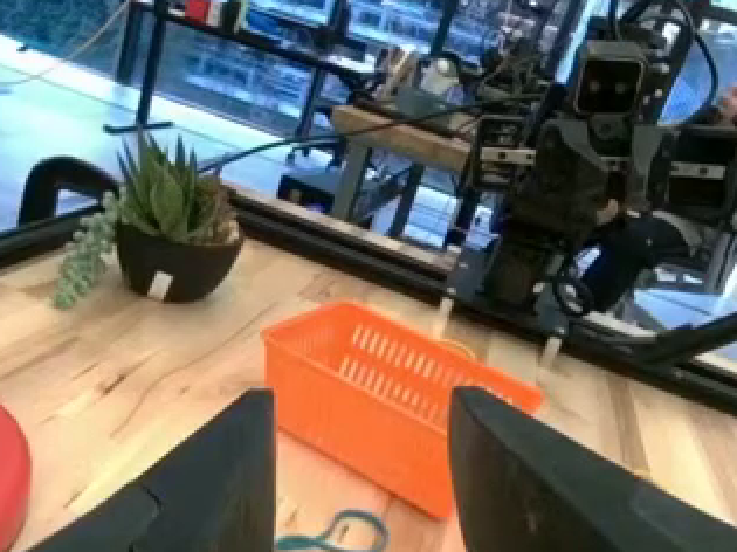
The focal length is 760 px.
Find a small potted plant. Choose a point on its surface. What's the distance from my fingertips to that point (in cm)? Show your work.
Where the fingertips would meet: at (372, 423), depth ≈ 11.0 cm
Small potted plant: at (169, 228), depth ≈ 55.0 cm
Forward = object depth - fingertip depth = 55.0 - 11.0 = 44.0 cm
Right of the fingertips ≈ -10.6 cm
Down from the fingertips ≈ -6.4 cm
Distance = √(forward² + right² + down²) = √(44.0² + (-10.6)² + (-6.4)²) = 45.7 cm
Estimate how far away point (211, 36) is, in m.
4.74
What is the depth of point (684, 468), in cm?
56.2
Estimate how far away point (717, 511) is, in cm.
51.7
